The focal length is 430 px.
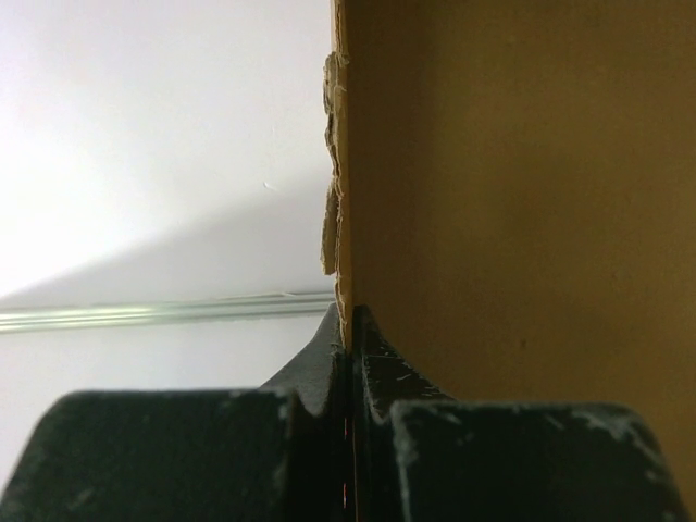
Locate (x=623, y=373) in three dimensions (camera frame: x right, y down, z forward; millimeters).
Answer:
(111, 46, 172)

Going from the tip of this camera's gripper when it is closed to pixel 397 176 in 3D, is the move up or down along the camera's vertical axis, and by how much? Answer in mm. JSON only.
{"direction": "up", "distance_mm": 52}

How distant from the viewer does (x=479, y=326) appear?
16.8 centimetres

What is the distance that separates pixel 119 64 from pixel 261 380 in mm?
514

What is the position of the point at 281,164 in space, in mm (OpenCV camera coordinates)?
(-112, -149, 655)

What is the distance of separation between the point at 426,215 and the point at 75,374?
0.781 m

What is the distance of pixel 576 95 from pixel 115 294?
83.6 centimetres

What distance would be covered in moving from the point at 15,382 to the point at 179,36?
24.72 inches

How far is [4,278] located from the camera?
742 millimetres

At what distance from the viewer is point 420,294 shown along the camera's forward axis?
16.6 centimetres

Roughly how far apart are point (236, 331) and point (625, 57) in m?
0.745

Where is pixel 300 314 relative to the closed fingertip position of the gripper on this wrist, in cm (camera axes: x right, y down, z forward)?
(-10.4, 8.5, 68.3)

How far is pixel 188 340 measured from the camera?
77.9cm

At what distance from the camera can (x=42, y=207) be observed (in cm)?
65.5

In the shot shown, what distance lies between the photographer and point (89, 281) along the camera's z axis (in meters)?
0.767

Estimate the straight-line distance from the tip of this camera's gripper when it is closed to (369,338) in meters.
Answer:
0.039

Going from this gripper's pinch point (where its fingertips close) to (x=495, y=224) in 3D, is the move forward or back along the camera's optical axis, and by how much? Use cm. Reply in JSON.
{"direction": "forward", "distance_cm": 1.9}

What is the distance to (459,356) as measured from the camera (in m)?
0.168

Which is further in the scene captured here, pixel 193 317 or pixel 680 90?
pixel 193 317

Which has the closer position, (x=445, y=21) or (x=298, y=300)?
(x=445, y=21)

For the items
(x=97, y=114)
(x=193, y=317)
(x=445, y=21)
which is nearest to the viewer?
(x=445, y=21)

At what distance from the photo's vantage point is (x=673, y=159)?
0.169m

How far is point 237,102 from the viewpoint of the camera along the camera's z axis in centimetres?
58.2

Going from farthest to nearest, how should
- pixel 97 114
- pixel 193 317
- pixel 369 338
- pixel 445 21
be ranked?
pixel 193 317 > pixel 97 114 > pixel 445 21 > pixel 369 338

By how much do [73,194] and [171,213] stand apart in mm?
142

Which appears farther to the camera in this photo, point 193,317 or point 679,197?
point 193,317

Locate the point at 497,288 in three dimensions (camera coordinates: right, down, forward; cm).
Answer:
(5.7, 1.1, 16.8)
